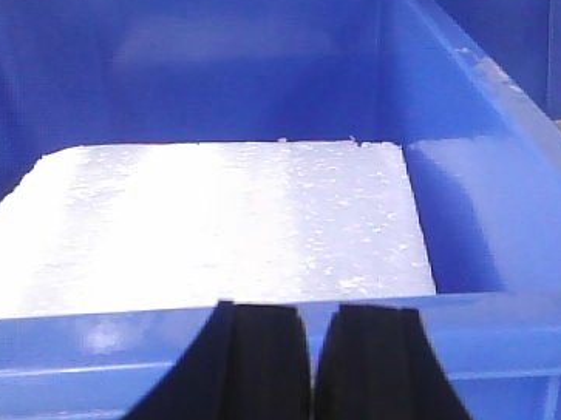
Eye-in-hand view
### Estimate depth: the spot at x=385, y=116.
about 58.1 cm

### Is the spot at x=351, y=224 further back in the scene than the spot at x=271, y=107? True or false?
false

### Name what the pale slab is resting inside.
A blue plastic bin

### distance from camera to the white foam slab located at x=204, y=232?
about 41.8 cm

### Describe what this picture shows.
A bright white slab with slightly rough edges sits inside a glossy blue bin, with two dark gripper fingers at the bottom of the view.

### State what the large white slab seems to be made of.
The white slab seems to be made of foam, likely polystyrene.

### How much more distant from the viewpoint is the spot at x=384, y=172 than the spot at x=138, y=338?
about 29.8 cm

